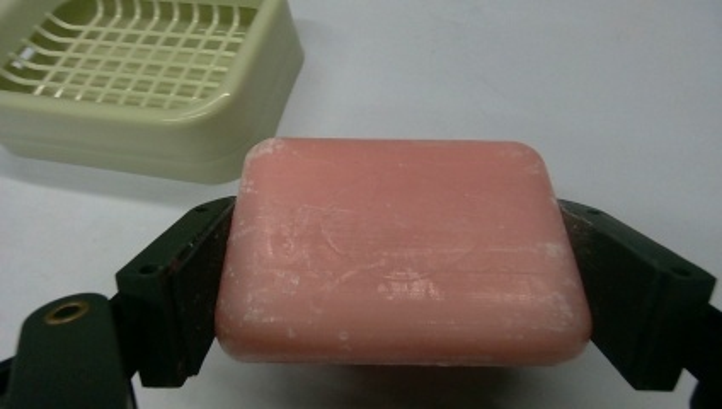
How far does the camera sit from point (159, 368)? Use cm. ~6.7 centimeters
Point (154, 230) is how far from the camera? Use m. ~0.134 meters
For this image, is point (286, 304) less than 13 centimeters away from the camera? yes
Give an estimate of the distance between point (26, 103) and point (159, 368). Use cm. ~11.4 centimeters
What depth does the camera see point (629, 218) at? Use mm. ~124 millimeters
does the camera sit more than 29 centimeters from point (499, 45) no
